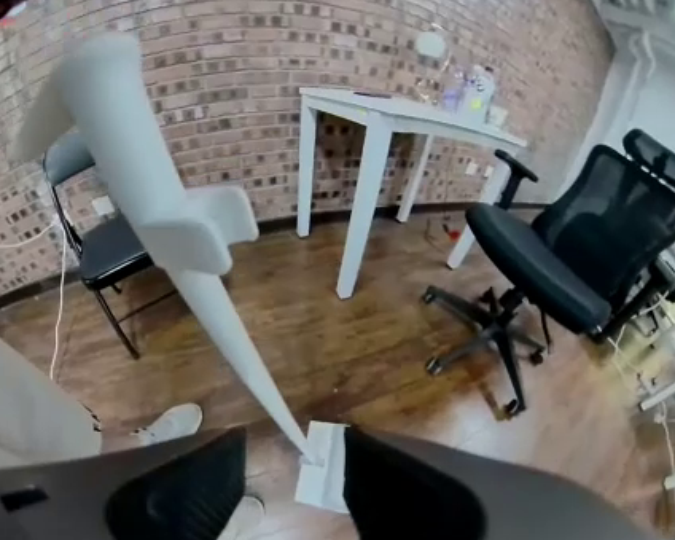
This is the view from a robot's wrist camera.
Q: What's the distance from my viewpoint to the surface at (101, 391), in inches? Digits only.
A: 21.9
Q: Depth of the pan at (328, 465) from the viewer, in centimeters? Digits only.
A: 54.0
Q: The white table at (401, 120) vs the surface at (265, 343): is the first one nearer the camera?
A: Yep
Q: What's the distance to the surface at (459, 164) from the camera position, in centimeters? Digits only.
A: 169.9
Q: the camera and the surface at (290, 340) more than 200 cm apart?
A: Nope
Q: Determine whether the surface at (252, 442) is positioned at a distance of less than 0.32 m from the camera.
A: Nope
